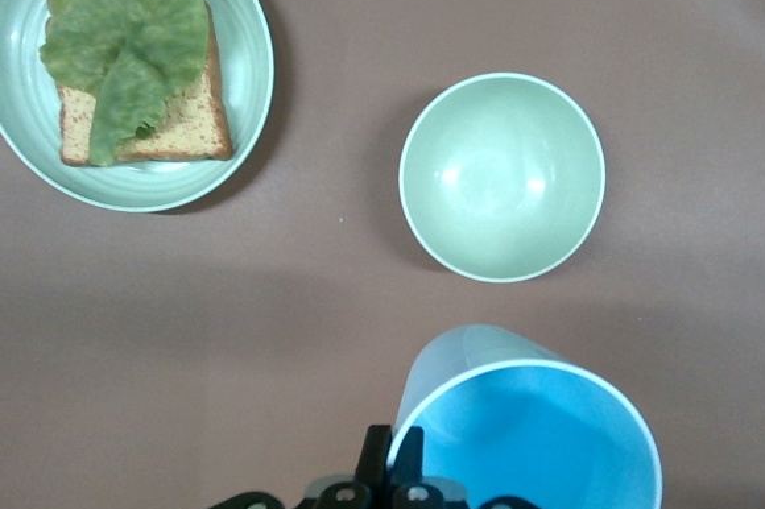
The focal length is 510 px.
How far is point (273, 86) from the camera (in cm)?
37.0
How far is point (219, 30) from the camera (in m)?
0.356
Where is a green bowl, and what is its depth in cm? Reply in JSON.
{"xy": [501, 177], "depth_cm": 37.7}
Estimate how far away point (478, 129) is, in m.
0.367
